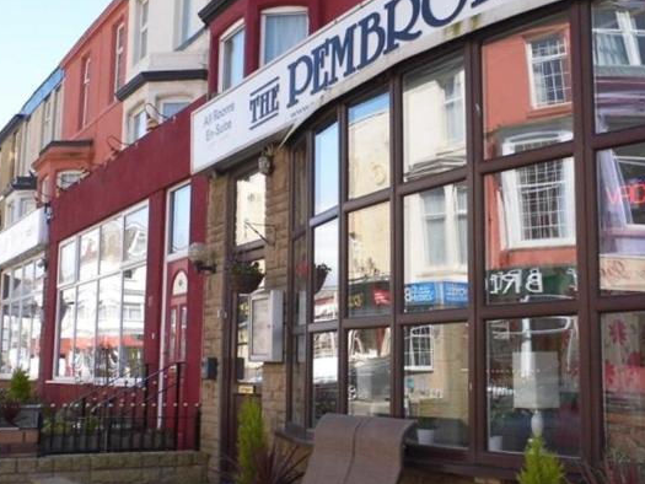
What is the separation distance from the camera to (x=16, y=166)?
88.8 feet

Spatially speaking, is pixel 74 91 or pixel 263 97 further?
pixel 74 91

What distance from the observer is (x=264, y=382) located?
29.0 feet

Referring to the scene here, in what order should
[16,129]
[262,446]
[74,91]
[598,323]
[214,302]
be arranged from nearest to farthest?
[598,323] < [262,446] < [214,302] < [74,91] < [16,129]

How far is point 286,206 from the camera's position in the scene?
8.90 metres

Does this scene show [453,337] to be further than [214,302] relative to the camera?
No

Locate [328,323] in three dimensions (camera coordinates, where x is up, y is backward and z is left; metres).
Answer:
(-0.66, -7.50, -0.05)

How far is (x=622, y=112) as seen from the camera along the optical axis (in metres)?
4.98

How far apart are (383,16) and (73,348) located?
11.4 metres

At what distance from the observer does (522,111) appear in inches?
219

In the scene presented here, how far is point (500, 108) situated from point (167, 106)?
35.7 feet

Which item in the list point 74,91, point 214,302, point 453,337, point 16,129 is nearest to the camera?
point 453,337

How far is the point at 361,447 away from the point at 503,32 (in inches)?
109

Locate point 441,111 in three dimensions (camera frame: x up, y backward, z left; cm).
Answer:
(89, -629, -81)

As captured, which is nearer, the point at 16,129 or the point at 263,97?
the point at 263,97

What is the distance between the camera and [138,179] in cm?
1357

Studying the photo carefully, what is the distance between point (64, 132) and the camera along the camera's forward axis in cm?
2157

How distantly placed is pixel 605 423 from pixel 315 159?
13.1ft

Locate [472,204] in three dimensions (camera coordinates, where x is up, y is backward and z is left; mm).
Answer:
(235, -5810, -943)

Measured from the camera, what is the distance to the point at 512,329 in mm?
5498

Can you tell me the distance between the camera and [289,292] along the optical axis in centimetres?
865

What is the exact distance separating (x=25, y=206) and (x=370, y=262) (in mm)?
20136

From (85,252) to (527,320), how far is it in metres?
12.2
